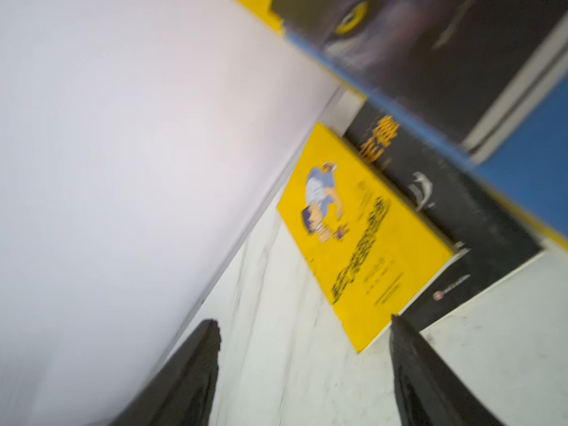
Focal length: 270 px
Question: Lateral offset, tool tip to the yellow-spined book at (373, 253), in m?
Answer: Right: 0.077 m

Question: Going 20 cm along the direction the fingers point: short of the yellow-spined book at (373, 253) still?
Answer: No

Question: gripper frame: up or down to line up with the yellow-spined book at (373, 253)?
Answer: Down

